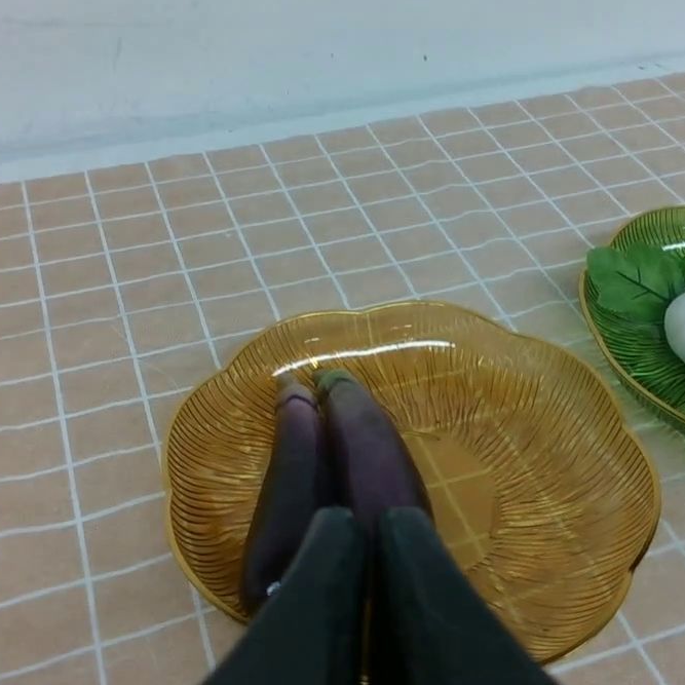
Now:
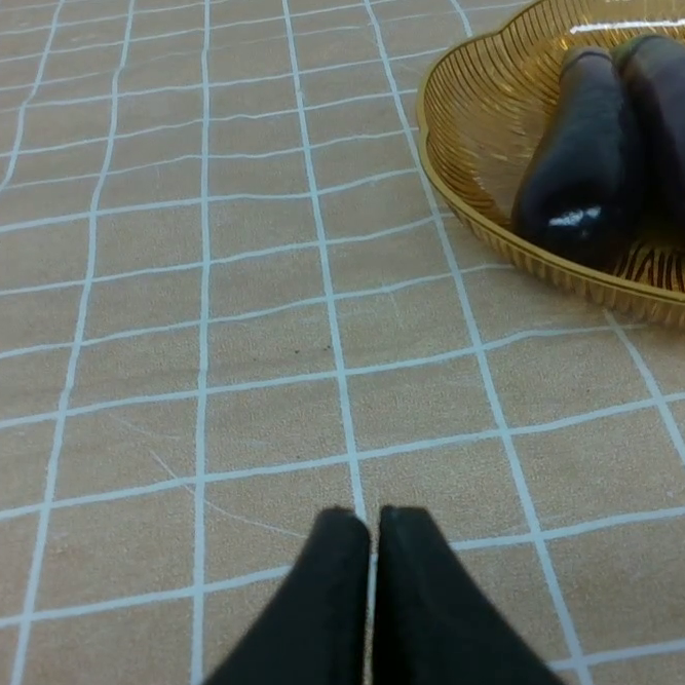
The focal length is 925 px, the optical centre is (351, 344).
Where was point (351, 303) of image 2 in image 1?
[116, 650]
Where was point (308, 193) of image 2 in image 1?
[73, 521]
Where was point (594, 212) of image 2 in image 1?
hidden
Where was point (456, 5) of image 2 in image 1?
[192, 286]
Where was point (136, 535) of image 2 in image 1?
out of view
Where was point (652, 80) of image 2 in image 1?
[341, 430]
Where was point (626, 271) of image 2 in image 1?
hidden
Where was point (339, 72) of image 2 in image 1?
[93, 369]
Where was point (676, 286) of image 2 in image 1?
hidden
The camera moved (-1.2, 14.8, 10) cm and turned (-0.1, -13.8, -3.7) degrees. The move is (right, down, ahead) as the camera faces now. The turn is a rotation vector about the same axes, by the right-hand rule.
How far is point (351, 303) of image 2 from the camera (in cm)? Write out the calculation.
In image 1: (116, 650)
Lens distortion: small
Corrected for the turn = (116, 650) rotated by (0.1, 13.8, 3.7) degrees = (325, 630)
Parallax in y = 630 - 303 = 327 px
Pixels from centre = 630 - 344 = 286 px
Depth = (focal length × move down - pixels from centre × move ahead) / parallax = (925 × 14.8 - 286 × 10) / 327 = (13690 - 2860) / 327 = 10830 / 327 = 33.1 cm
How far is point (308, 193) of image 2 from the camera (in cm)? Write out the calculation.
In image 1: (73, 521)
Lens distortion: small
Corrected for the turn = (73, 521) rotated by (0.1, 13.8, 3.7) degrees = (293, 501)
Parallax in y = 501 - 193 = 308 px
Pixels from centre = 501 - 344 = 157 px
Depth = (focal length × move down - pixels from centre × move ahead) / parallax = (925 × 14.8 - 157 × 10) / 308 = (13690 - 1570) / 308 = 12120 / 308 = 39.4 cm
